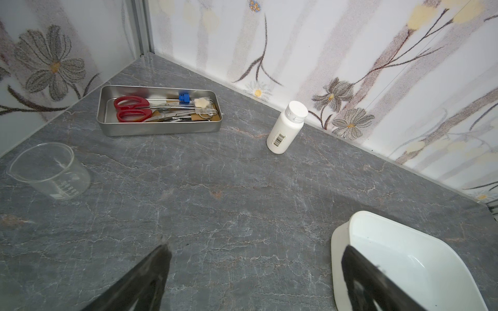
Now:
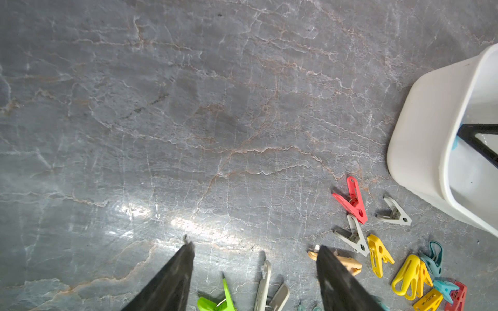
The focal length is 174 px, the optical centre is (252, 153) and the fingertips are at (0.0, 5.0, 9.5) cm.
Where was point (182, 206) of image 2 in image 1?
out of view
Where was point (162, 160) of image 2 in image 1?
out of view
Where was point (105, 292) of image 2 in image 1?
out of view
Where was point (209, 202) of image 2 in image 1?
out of view
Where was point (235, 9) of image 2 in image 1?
[197, 237]
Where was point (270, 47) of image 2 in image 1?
[221, 252]
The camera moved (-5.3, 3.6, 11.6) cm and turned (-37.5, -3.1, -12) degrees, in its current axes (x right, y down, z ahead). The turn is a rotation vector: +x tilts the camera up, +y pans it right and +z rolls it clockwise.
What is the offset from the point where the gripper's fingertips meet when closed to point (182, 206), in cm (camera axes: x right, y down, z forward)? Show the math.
Same point in image 1: out of view, so can't triangulate
Depth by eye ≈ 14.7 cm
Right of the camera ≈ -5.9 cm
Down from the camera ≈ 4.2 cm
Offset = (right, down, depth) - fingertips = (-5.9, 4.2, 14.7) - (0.0, 5.0, 9.5) = (-5.9, -0.8, 5.2) cm
Would closing now pinch that exact spot? no
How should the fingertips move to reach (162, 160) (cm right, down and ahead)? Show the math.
Same point in image 1: out of view, so can't triangulate
Depth by eye ≈ 13.9 cm
Right of the camera = (x - centre x) × depth / focal length = (162 - 252) × 13.9 / 174 = -7.2 cm
Down from the camera = (y - centre y) × depth / focal length = (160 - 153) × 13.9 / 174 = 0.6 cm
Offset = (right, down, depth) - fingertips = (-7.2, 0.6, 13.9) - (0.0, 5.0, 9.5) = (-7.2, -4.4, 4.4) cm
Would closing now pinch that exact spot? no
